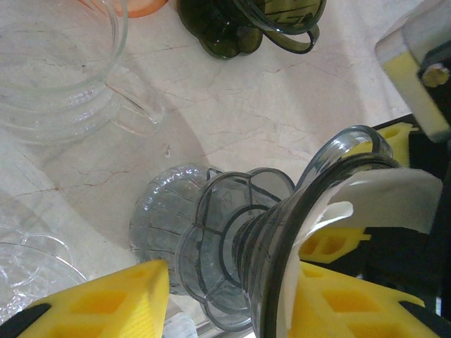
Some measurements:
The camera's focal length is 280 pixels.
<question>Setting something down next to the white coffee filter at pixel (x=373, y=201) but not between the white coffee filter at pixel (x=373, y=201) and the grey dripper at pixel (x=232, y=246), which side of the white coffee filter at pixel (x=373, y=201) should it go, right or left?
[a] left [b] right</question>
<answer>b</answer>
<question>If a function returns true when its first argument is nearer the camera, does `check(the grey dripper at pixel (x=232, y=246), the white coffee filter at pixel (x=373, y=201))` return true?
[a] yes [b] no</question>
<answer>b</answer>
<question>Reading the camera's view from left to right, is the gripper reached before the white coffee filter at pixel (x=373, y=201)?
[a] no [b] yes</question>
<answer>b</answer>
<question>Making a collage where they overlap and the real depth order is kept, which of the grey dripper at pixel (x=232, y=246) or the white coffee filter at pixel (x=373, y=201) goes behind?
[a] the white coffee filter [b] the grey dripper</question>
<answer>b</answer>
